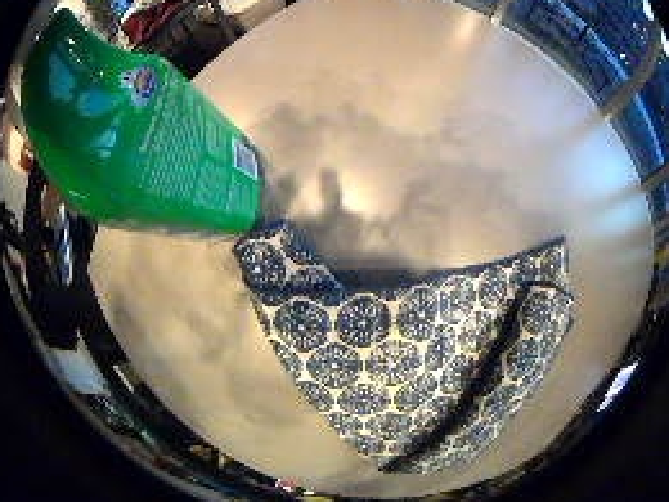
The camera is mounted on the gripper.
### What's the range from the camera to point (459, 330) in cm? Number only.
15.2

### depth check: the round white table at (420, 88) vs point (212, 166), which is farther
round white table at (420, 88)

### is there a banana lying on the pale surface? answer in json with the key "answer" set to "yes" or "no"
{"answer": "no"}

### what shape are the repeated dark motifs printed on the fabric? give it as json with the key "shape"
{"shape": "circle"}

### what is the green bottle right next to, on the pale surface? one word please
cloth

